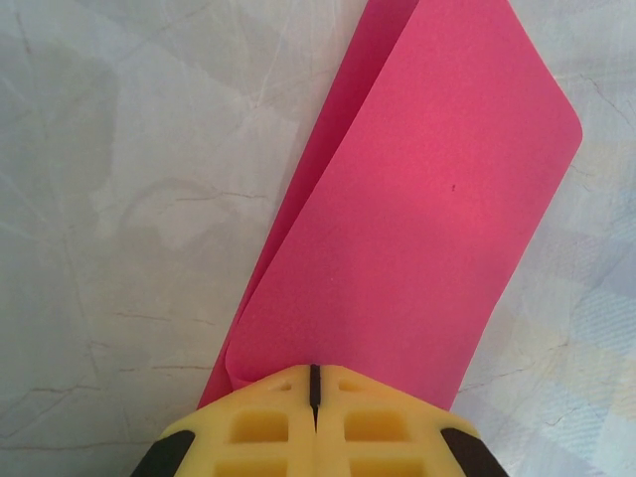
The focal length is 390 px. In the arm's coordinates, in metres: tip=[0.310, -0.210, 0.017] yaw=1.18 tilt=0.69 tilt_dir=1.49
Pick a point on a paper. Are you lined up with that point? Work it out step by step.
Paper: pixel (417, 199)
Spot straight below the gripper: (310, 383)
Gap right in the picture ≈ 0.033 m
Gap up in the picture ≈ 0.042 m
Picture right, in the arm's axes = (cos(yaw), sin(yaw)) = (cos(1.18), sin(1.18)) = (0.381, 0.925)
Picture up, in the arm's axes = (-sin(yaw), cos(yaw)) = (-0.925, 0.381)
Move = gap right * picture right + gap up * picture up = 0.033 * (0.381, 0.925) + 0.042 * (-0.925, 0.381) = (-0.026, 0.047) m
New position = tip + move = (0.310, -0.210) + (-0.026, 0.047) = (0.284, -0.163) m
Distance to move = sqrt((-0.026)^2 + 0.047^2) = 0.054 m
Lined up (within 0.02 m)? 0.054 >= 0.02, so no
